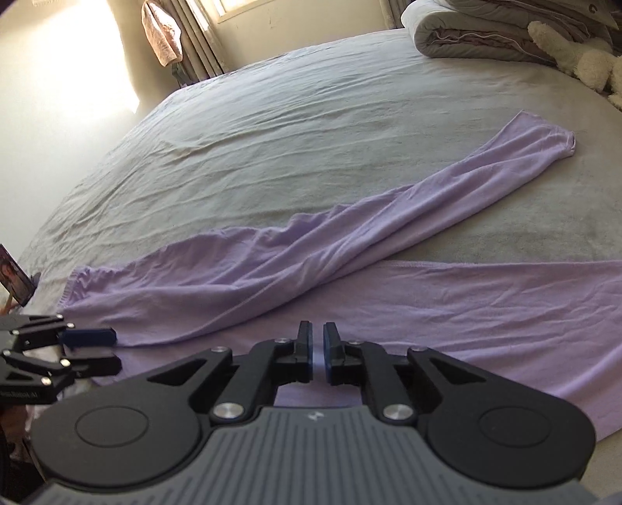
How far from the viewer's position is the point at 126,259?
1.101 feet

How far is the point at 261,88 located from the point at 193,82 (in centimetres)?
201.1

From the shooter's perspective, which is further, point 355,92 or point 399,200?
point 355,92

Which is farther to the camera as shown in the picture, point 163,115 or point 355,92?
point 163,115

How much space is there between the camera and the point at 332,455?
4.5 cm

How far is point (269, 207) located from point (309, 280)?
0.123 meters

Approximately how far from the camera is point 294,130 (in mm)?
416

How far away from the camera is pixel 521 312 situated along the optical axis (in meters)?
0.138

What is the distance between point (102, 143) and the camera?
1.527 meters

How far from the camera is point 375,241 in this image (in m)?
0.209

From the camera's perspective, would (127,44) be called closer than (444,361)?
No

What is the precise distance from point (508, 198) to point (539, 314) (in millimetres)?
114

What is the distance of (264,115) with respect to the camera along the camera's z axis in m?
0.518

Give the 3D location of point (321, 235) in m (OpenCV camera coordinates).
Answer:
(0.006, -0.018, 0.237)

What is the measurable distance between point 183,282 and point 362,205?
0.178 metres

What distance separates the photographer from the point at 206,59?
77.71 inches

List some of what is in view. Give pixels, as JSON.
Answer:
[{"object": "phone", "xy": [16, 280]}]

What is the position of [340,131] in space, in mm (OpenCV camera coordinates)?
(37, -174, 372)
